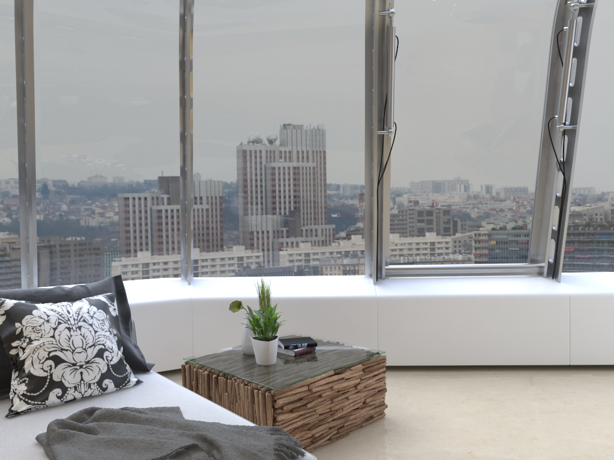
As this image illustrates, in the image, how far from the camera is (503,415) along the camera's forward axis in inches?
134

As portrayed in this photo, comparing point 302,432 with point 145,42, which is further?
point 145,42

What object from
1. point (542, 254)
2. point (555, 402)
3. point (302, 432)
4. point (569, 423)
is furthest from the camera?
point (542, 254)

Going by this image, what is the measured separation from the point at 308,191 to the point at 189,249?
3.77 ft

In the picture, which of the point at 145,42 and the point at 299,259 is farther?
the point at 299,259

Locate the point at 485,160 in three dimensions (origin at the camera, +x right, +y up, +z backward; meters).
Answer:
(1.51, 0.59, -4.50)

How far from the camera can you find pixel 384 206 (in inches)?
174

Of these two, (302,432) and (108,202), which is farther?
(108,202)

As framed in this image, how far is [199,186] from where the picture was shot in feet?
15.4

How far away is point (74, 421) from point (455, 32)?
12.3ft

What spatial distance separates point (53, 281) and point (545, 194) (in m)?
4.18

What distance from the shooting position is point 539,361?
14.1 ft

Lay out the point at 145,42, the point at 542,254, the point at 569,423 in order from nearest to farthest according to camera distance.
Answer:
the point at 569,423 → the point at 145,42 → the point at 542,254

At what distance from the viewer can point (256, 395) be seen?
2821mm

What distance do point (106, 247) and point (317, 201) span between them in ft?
6.08

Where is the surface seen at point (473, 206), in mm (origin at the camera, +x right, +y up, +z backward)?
(1449, 201, -4629)

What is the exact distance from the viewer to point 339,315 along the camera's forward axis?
4.38 m

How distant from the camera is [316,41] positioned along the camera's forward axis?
14.0ft

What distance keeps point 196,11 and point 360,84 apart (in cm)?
142

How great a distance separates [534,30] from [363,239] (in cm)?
217

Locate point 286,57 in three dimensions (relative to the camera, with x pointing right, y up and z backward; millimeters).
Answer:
(-163, 1399, -4315)

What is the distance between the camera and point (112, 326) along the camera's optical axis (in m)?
2.86

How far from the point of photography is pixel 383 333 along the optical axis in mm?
4366
